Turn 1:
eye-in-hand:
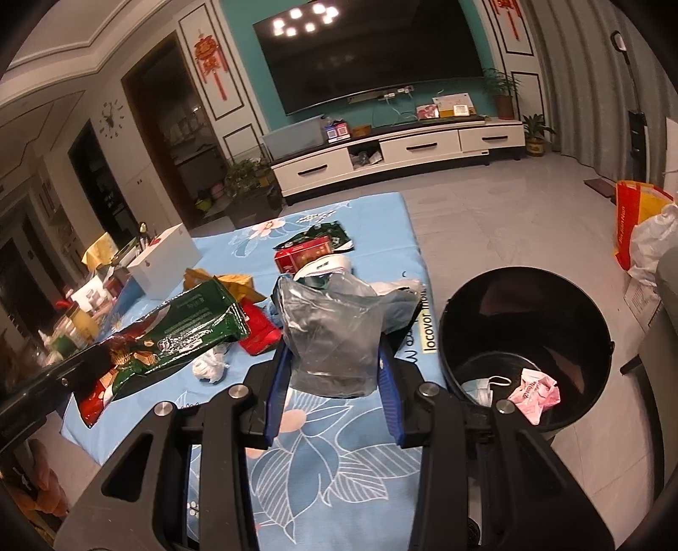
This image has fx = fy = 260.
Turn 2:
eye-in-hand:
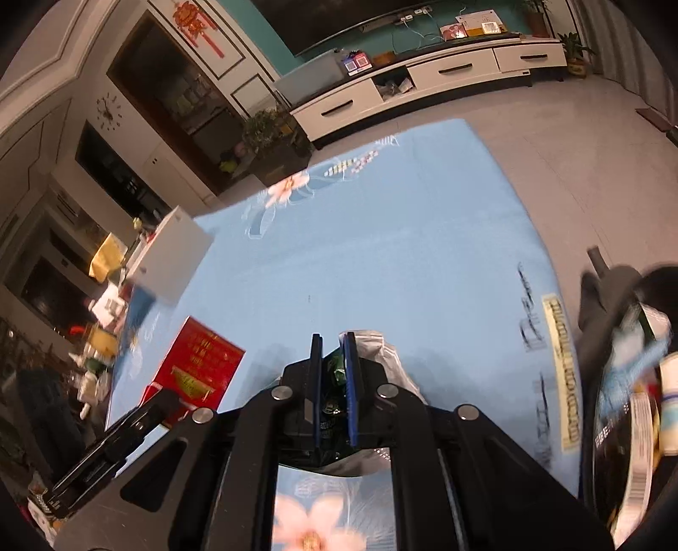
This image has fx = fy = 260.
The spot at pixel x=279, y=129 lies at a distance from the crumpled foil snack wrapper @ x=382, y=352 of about 204.2 centimetres.
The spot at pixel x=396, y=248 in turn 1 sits 42.2 centimetres from the camera.
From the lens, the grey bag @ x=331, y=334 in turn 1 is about 9.9 centimetres away.
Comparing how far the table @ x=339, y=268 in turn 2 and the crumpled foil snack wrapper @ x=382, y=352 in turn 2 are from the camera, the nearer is the crumpled foil snack wrapper.
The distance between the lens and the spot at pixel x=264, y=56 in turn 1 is 148.2 centimetres.
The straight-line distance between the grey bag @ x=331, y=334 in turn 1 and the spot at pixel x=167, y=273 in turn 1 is 63.5 centimetres.
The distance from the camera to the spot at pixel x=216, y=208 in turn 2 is 239.4 centimetres.
